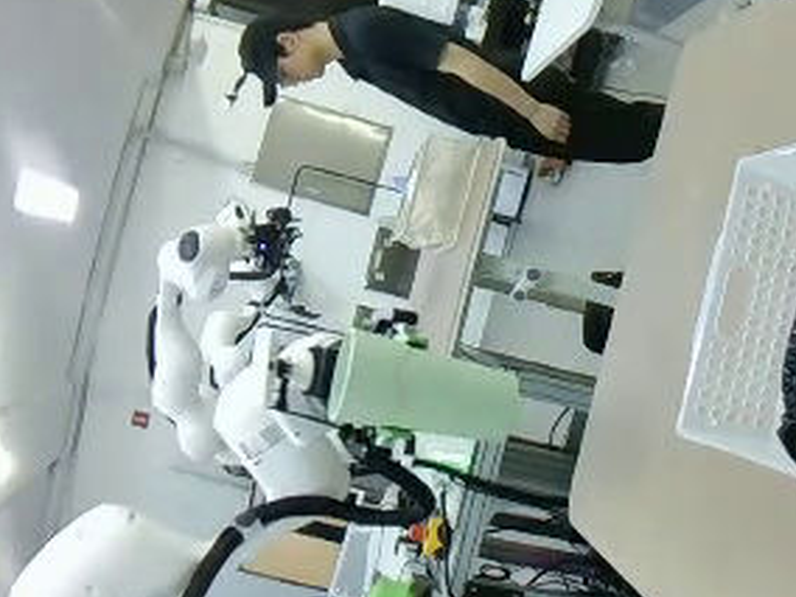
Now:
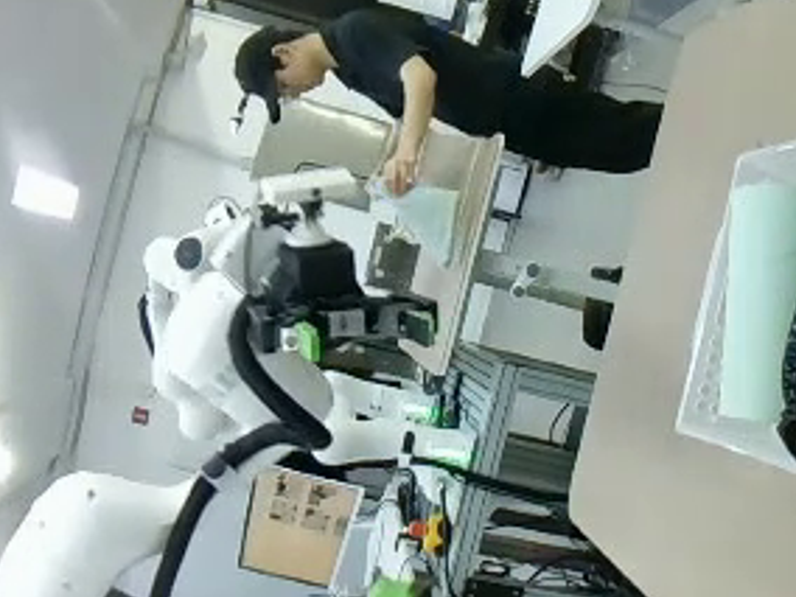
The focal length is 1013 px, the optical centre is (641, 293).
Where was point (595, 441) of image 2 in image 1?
[595, 445]
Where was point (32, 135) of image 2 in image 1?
[32, 138]
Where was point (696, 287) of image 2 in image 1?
[696, 291]
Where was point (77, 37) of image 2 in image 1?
[77, 41]
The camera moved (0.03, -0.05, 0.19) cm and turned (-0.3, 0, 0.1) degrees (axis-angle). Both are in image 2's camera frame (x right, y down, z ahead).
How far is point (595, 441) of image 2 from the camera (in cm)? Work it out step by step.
In image 1: (595, 445)
Lens distortion: small
With the camera's turn undone = (595, 445) rotated by (0.3, 0, -0.1) degrees = (595, 440)
Disparity in y = 440 - 441 = -1 px, too small to triangulate
Depth by eye ≈ 114.3 cm
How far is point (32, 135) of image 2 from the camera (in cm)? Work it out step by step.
In image 1: (32, 138)
Lens distortion: too large to triangulate
Depth by eye ≈ 343.4 cm
